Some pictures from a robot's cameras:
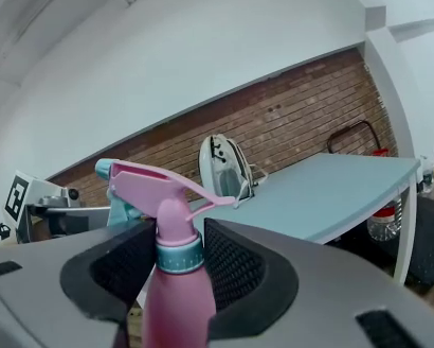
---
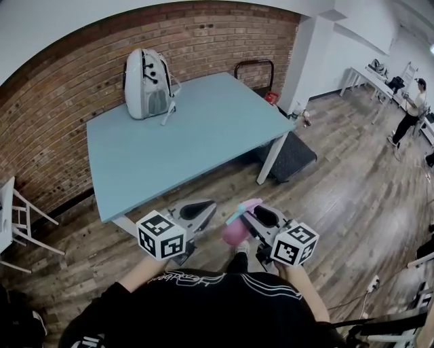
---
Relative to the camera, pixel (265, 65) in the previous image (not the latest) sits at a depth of 100.5 cm.
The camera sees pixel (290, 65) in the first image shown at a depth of 101.2 cm.
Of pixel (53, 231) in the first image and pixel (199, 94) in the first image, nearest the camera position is pixel (53, 231) in the first image.
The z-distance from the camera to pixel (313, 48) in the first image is 96.8 cm.
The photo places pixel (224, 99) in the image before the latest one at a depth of 117.8 cm.
